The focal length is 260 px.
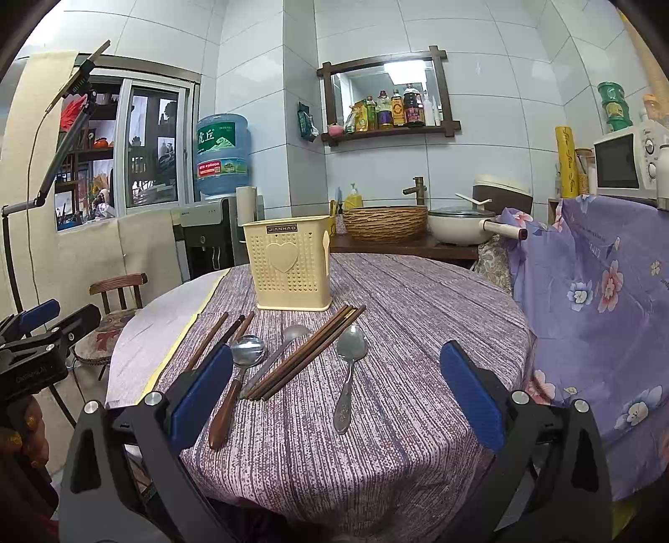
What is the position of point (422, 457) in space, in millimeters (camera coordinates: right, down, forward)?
(65, 140, 146)

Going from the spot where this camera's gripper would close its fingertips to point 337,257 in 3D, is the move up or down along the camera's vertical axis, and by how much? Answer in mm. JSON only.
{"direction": "up", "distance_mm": 77}

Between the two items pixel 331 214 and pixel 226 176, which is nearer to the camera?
pixel 226 176

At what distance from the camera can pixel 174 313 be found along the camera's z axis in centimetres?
43.4

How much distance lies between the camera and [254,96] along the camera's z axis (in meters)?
1.054

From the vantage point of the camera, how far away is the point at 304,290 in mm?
425

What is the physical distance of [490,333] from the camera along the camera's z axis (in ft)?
0.987

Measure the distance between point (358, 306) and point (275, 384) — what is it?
224 mm

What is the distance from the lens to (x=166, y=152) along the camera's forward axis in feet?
3.344

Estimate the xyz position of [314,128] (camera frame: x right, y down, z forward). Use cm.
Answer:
(-10.3, -70.9, 115.2)

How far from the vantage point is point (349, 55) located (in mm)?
1165

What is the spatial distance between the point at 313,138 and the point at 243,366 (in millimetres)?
1208

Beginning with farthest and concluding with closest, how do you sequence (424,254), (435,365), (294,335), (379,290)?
(424,254) → (379,290) → (294,335) → (435,365)

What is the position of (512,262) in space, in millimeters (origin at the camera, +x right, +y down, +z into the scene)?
(598, -27, 715)

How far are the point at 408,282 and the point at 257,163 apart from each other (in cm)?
98.0

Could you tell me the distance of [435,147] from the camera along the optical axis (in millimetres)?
1167

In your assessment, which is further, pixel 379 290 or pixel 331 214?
pixel 331 214

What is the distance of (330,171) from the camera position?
143.3cm

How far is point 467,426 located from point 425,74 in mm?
1553

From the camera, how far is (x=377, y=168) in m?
1.323

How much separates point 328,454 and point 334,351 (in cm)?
15.5

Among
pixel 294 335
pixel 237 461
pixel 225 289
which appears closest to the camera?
pixel 237 461

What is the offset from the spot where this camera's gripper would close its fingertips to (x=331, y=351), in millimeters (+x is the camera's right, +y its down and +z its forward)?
(-5, 63, 178)

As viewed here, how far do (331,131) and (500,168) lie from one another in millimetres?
929

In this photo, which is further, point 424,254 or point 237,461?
point 424,254

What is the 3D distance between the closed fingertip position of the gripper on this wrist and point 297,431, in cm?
11.6

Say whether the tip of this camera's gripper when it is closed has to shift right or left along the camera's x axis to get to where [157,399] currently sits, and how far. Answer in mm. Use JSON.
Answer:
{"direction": "left", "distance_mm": 58}
